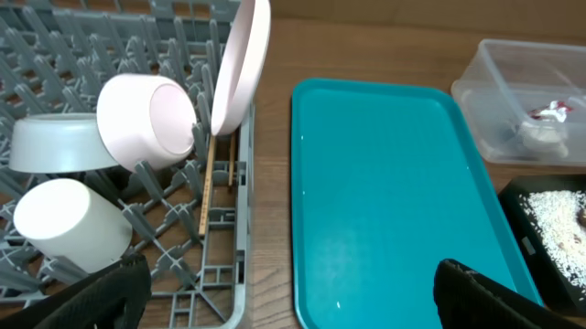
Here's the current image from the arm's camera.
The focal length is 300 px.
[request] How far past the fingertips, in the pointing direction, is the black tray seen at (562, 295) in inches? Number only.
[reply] 7.0
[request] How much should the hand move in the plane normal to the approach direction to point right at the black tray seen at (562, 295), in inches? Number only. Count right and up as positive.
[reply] (12.7, -8.8)
